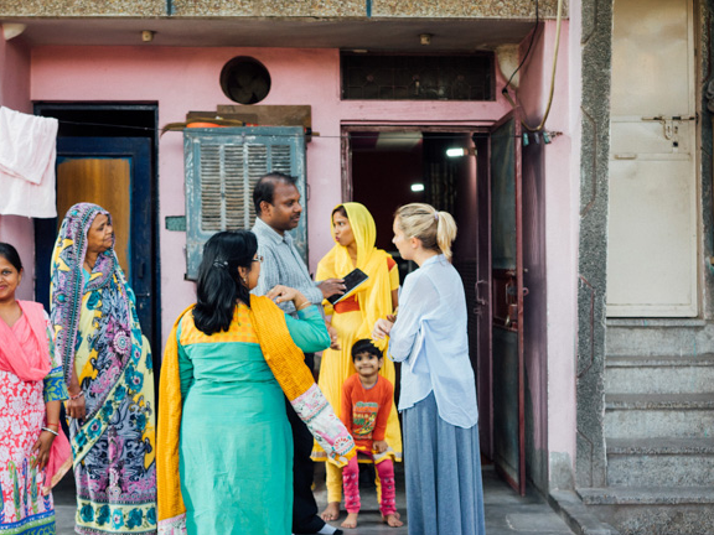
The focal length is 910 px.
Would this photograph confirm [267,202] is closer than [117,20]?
Yes

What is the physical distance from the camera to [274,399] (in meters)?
3.96

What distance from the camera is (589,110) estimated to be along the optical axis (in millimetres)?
6084

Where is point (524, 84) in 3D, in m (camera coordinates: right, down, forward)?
(1.21, -1.31, 6.74)

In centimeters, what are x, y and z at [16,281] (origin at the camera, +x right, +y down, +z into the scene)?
(-159, 7, 418)

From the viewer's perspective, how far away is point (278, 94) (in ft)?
22.2

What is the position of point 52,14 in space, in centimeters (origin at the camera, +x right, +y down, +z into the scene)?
(-199, -166, 595)

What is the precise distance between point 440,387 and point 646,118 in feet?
12.5

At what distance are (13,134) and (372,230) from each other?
2.43m

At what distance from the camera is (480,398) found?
24.4 feet

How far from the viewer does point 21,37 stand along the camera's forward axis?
6.32 meters

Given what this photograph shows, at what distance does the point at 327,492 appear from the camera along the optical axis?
5.86 meters

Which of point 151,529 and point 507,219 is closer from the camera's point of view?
point 151,529

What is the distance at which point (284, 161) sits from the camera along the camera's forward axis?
254 inches

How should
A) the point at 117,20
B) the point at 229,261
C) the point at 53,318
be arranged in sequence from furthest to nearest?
the point at 117,20, the point at 53,318, the point at 229,261

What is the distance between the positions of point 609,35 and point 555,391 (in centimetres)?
235

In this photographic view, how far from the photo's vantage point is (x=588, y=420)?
19.8 feet

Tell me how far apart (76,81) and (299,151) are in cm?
174

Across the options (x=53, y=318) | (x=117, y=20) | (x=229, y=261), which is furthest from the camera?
(x=117, y=20)

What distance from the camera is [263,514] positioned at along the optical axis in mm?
3865

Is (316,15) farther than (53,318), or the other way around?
(316,15)

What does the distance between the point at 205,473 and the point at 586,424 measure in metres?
3.07

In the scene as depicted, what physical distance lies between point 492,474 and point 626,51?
3447 mm
